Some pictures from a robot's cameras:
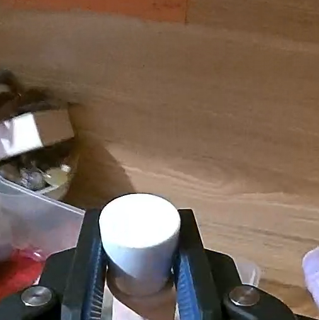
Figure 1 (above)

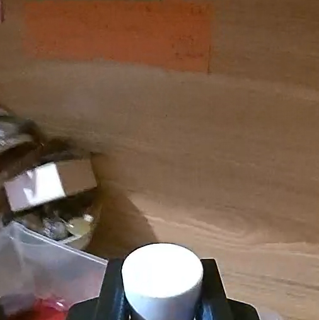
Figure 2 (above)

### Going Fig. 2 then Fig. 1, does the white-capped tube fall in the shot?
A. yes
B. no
B.

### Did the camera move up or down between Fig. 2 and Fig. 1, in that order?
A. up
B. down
B.

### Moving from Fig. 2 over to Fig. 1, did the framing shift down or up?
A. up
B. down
B.

